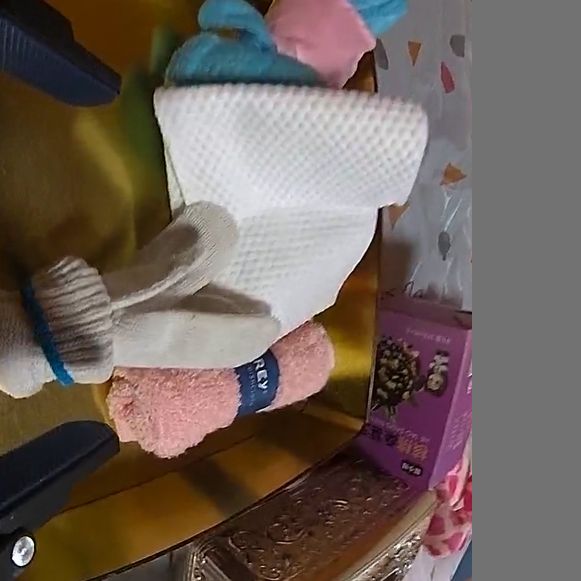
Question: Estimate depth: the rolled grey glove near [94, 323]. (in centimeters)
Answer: 14.3 centimeters

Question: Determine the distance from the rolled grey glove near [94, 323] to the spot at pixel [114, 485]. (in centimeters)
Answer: 12.1 centimeters

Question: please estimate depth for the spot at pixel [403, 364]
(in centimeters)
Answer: 27.1 centimeters

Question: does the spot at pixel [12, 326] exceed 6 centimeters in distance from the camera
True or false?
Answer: true

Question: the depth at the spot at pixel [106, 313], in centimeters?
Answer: 14.5 centimeters

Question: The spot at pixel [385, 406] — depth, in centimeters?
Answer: 28.3 centimeters

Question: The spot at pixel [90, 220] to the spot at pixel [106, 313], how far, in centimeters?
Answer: 6.2 centimeters

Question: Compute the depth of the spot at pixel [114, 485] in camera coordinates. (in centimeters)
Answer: 21.5 centimeters

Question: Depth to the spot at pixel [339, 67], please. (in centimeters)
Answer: 18.7 centimeters

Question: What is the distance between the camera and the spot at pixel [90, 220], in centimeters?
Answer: 18.8 centimeters

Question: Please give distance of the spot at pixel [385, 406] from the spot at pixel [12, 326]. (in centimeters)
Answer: 24.2 centimeters

